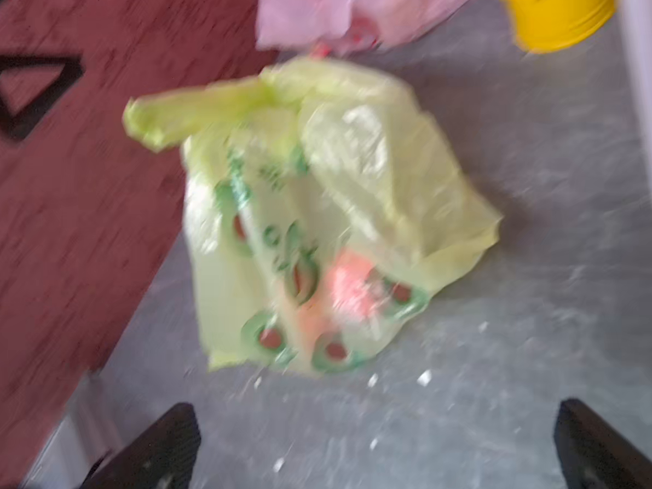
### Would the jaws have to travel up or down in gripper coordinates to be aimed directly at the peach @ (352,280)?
down

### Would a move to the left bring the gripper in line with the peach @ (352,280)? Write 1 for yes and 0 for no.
1

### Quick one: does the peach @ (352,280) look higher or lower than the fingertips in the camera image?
higher

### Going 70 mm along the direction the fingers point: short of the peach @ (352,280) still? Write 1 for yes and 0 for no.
1

